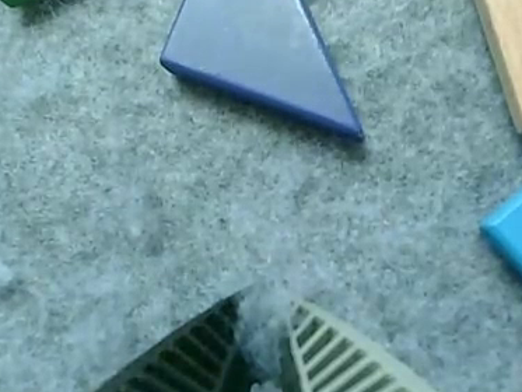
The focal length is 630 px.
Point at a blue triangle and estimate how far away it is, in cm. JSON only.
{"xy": [244, 38], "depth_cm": 13.1}
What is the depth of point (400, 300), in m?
0.129
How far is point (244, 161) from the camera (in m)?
0.138
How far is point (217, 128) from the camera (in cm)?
14.0
